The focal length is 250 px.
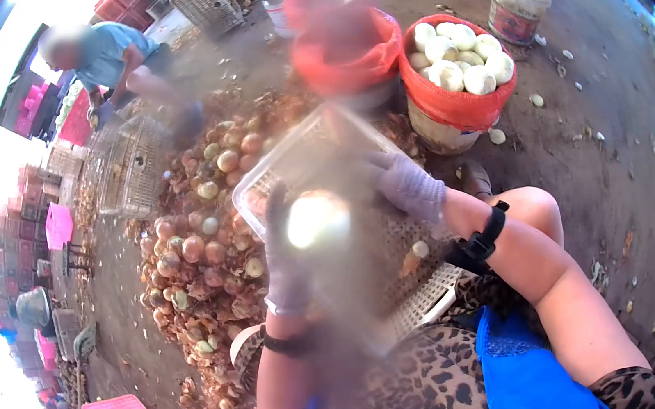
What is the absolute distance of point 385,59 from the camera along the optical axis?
52.0cm

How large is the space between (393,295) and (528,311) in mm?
458

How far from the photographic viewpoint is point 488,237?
0.260 meters

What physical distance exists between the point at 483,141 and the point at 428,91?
452 mm

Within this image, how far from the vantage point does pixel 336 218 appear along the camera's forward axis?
0.976 feet

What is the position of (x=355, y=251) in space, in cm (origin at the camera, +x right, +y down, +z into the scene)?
(8.4, 14.2, 75.8)

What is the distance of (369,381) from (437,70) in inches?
23.91

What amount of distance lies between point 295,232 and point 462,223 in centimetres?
20.4

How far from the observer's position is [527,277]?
0.761ft

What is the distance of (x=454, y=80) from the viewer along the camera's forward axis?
1.513ft

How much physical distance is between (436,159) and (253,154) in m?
0.681

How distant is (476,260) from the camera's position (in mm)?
299

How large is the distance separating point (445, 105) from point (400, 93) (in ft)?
0.910

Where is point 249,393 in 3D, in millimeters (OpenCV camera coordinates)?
(-134, 317, 323)

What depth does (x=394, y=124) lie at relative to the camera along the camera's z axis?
783 millimetres

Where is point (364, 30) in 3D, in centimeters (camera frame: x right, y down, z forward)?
(11.1, -54.1, 64.2)

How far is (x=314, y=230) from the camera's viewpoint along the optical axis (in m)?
0.291

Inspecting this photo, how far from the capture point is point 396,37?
508mm
